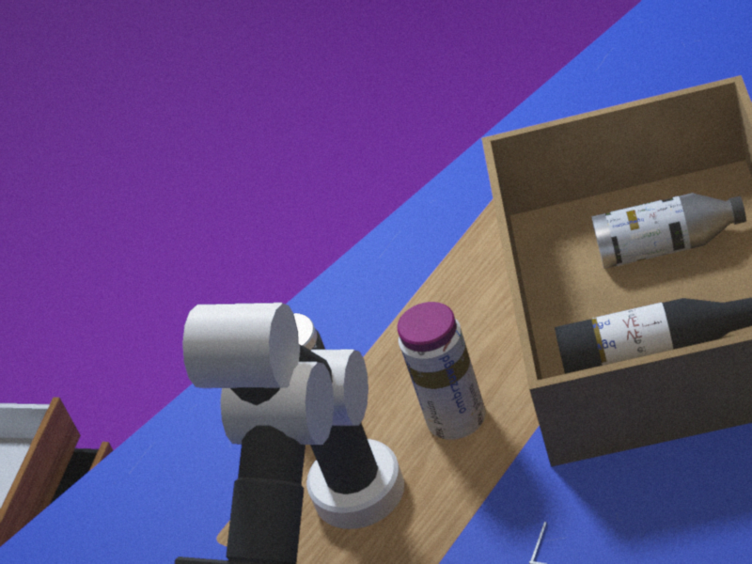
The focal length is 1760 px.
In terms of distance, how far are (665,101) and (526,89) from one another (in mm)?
1759

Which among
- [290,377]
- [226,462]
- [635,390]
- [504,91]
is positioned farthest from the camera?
[504,91]

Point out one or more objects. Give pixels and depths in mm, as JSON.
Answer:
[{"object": "jar", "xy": [441, 370], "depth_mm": 1780}]

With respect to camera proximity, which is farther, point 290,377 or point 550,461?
point 550,461

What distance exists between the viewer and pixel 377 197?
141.74 inches

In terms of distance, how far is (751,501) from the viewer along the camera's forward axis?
1709 millimetres

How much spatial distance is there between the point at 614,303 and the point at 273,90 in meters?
2.12

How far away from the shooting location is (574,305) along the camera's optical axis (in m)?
1.95

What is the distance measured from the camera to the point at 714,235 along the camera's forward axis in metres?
1.95

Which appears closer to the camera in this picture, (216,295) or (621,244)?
(621,244)

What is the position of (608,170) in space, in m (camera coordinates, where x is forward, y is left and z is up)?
(2.049, -0.271, 0.130)

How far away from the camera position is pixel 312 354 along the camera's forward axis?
1649mm

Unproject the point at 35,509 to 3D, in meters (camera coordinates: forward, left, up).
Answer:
(2.703, 0.523, -0.350)

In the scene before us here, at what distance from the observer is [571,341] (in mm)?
1834

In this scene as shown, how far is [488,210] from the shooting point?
2106 mm

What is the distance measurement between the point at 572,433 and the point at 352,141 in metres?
2.05

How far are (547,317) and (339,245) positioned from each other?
5.245 feet

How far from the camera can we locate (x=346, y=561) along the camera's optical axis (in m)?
1.78
